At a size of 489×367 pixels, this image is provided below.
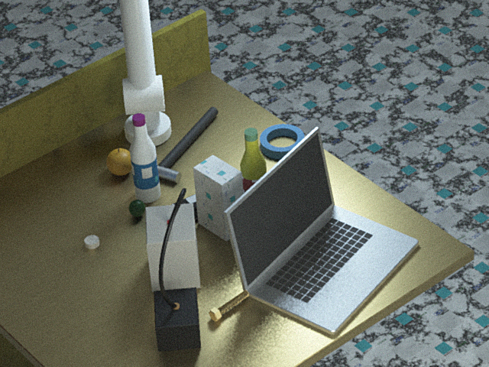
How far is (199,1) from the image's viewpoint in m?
5.868

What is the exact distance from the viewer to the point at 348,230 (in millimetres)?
3708

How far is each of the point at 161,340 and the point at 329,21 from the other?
8.203 ft

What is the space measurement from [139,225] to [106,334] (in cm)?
35.6

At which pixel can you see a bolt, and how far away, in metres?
(227, 306), 3.531 metres

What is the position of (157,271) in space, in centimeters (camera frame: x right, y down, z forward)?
(-19.0, 19.1, 356.4)

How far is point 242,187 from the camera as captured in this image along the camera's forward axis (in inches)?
144.69

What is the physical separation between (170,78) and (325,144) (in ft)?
3.678

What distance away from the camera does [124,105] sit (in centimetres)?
393.3

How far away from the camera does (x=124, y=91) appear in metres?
3.927

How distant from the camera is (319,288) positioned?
11.694 ft

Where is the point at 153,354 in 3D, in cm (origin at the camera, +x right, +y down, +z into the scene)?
(-19.2, 36.2, 345.6)

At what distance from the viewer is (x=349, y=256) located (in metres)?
3.639

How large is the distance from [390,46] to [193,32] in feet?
5.171

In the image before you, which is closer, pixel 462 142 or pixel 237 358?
pixel 237 358

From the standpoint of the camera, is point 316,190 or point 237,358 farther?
point 316,190

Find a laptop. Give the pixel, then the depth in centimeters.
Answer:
[309, 242], 368.2 centimeters

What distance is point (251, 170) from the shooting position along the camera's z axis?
368.9 centimetres

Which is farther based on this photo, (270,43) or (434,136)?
(270,43)
